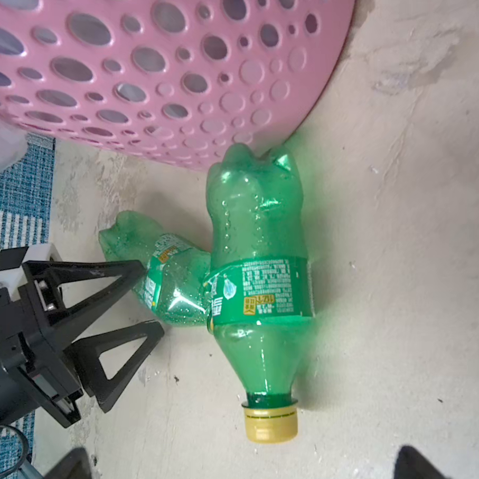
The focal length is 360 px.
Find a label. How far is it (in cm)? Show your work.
Location: (255, 289)
Opposite edges: (209, 296), (309, 284)
Size in pixels = √((309 − 209)² + (296 − 284)²) = 101 px
True size ≈ 5.7 cm
Depth = focal length × true size ÷ size in pixels = 360 × 5.7 ÷ 101 = 20.3 cm
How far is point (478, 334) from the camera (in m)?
0.164
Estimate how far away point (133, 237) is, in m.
0.303
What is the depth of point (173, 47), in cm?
16.3
